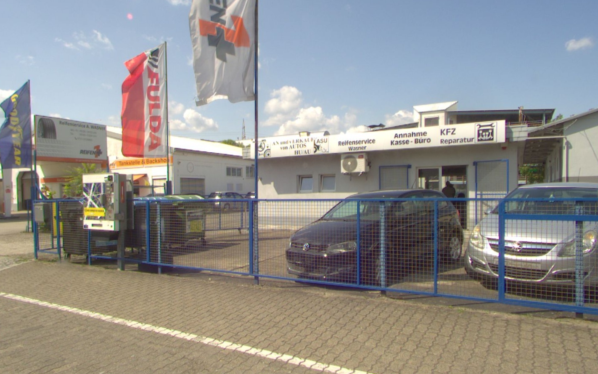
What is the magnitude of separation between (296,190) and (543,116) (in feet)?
231

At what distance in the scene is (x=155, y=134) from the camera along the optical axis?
42.0 feet

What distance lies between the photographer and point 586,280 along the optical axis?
173 inches

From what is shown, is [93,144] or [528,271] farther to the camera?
[93,144]

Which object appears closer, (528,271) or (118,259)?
(528,271)

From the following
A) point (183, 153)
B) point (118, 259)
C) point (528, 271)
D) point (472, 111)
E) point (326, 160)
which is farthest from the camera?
point (472, 111)

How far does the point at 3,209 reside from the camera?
2746 centimetres

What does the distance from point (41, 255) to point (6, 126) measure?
9.46 m

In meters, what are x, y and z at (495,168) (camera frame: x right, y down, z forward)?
(6.06, -0.54, 13.28)

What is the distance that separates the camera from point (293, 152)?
51.8 ft

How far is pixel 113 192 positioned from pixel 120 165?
27.2 meters

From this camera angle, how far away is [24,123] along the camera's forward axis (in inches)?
653

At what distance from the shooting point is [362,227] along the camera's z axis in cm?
555

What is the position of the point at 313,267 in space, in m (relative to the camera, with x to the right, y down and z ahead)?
(0.21, 1.20, 6.39)

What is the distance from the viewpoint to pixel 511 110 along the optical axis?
70.3 metres

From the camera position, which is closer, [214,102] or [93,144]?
[214,102]

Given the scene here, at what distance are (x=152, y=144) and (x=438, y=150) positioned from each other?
9.31 meters

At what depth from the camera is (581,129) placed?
94.3ft

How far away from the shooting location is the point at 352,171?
14887 mm

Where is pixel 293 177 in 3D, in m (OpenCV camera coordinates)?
(-0.23, -0.36, 16.60)

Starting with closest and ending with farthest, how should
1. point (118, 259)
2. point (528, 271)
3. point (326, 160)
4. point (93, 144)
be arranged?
point (528, 271)
point (118, 259)
point (93, 144)
point (326, 160)

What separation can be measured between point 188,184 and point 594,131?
91.6 feet

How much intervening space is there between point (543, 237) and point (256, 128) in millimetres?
4082
